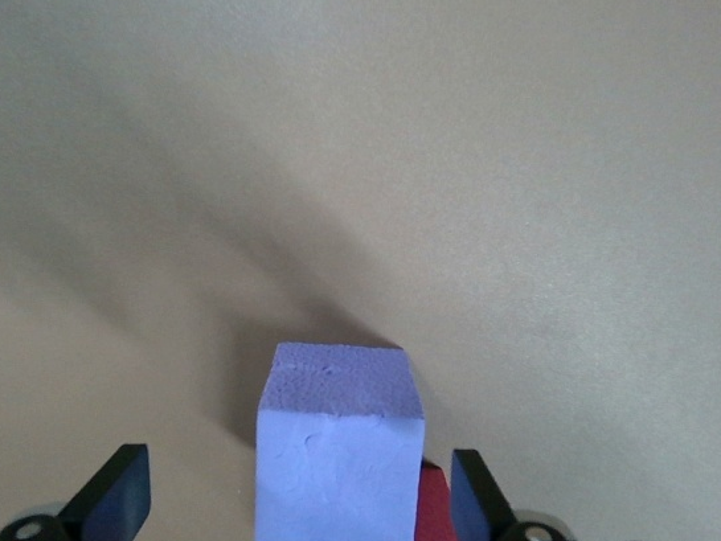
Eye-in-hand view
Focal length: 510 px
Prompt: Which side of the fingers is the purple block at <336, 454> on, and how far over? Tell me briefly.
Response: Maybe 11 millimetres right.

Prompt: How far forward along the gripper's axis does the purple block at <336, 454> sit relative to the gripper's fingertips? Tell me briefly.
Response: 13 millimetres more.

